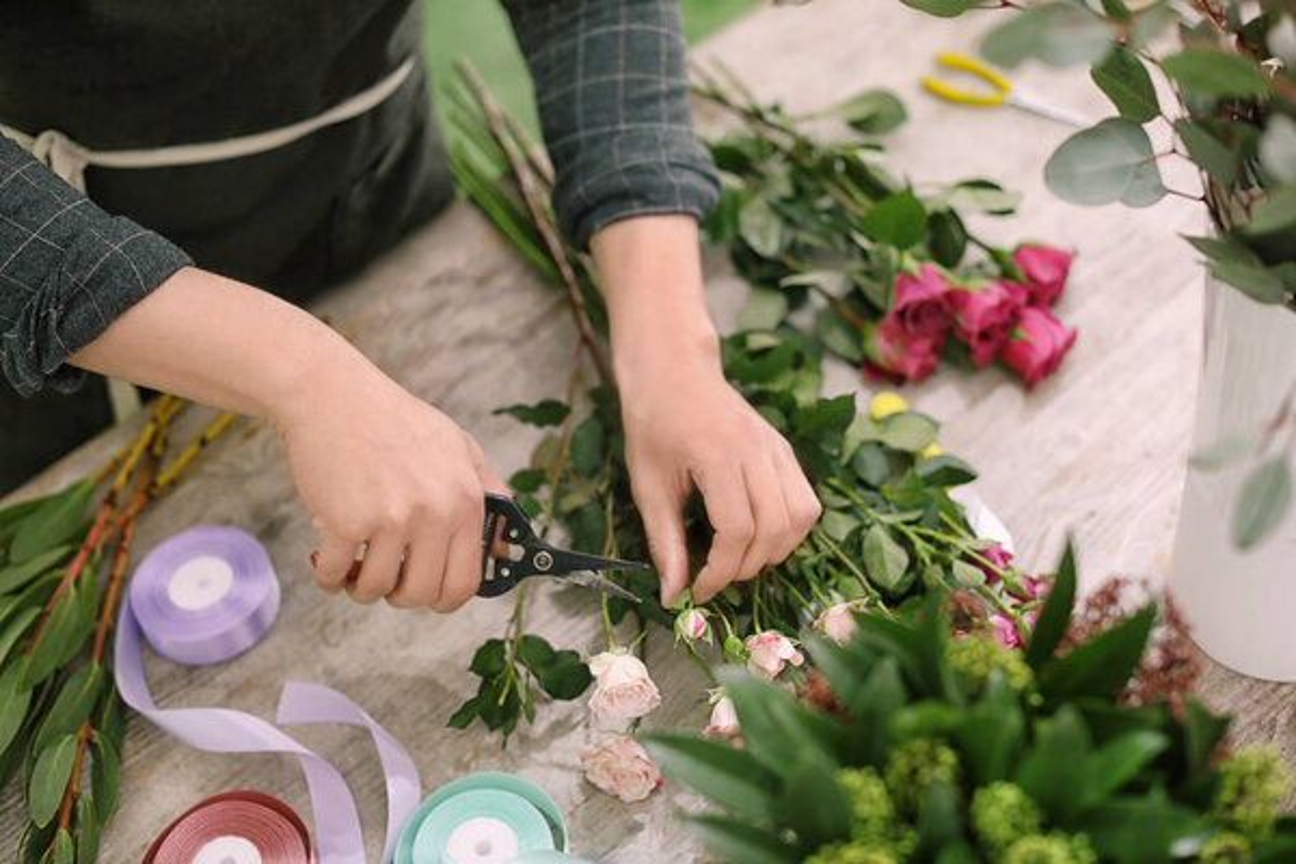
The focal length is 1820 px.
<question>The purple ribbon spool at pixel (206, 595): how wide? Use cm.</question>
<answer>8.0 cm.</answer>
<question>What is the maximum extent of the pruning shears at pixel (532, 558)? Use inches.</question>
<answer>6.9 in.</answer>
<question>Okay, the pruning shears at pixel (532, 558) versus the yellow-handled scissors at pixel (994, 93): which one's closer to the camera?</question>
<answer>The pruning shears.</answer>
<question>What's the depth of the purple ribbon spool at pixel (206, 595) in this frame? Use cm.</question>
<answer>101.7 cm.</answer>
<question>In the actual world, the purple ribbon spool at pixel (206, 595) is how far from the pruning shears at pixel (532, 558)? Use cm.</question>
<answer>20.2 cm.</answer>
